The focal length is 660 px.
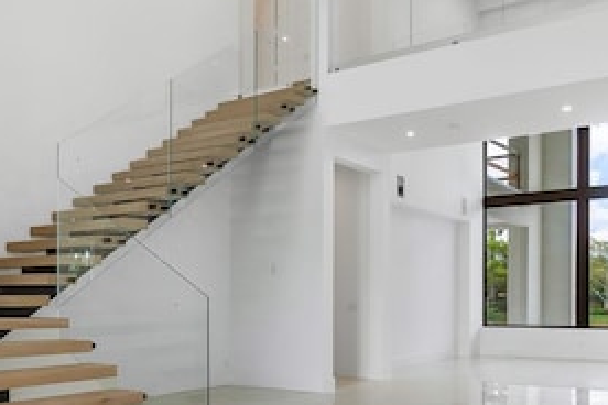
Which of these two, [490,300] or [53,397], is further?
[490,300]

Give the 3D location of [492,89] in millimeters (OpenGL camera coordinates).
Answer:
(2016, 1171, -7065)

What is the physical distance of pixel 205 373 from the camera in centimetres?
524

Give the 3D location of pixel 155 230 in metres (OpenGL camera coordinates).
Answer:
(-1.70, -0.37, -7.93)

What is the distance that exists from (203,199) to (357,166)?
2.08 m

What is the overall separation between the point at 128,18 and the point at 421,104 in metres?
3.59

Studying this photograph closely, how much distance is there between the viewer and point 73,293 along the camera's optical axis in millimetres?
5840

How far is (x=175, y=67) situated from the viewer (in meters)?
8.87

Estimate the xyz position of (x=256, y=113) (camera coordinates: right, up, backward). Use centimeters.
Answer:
(-52, 99, -808)

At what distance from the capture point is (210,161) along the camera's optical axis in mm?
7520

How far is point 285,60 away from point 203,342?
4420mm

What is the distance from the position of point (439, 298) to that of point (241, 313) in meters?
4.39

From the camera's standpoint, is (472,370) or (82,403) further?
(472,370)

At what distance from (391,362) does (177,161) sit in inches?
172

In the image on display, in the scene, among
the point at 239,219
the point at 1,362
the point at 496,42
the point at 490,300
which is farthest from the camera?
the point at 490,300

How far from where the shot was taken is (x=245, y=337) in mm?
8758

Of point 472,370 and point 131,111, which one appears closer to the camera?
point 131,111

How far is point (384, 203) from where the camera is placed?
9.37m

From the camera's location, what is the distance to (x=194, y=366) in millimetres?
5482

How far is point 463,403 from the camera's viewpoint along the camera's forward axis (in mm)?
6758

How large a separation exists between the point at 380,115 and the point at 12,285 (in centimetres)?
429

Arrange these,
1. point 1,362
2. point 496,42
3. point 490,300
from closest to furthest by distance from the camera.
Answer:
point 1,362 < point 496,42 < point 490,300

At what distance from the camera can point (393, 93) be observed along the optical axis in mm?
7823
